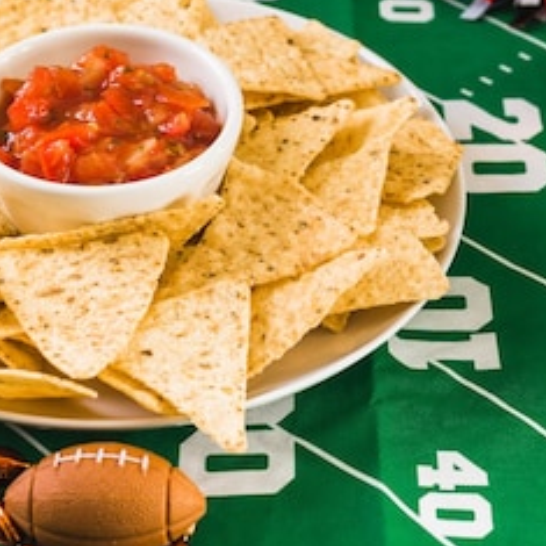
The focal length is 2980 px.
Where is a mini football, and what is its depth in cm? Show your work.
Position in the image: (103, 503)
Opposite edges: (5, 503), (203, 503)
Size in pixels = 203 - 5 = 198 px
True size: about 6.7 cm
Depth = focal length * true size / size in pixels = 2980 * 6.7 / 198 = 100.8 cm
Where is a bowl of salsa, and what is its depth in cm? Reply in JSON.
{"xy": [98, 124], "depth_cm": 112.0}
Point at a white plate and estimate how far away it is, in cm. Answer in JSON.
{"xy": [119, 407], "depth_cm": 104.8}
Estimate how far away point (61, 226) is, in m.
1.098
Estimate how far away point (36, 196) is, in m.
1.086
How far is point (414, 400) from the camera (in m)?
1.095
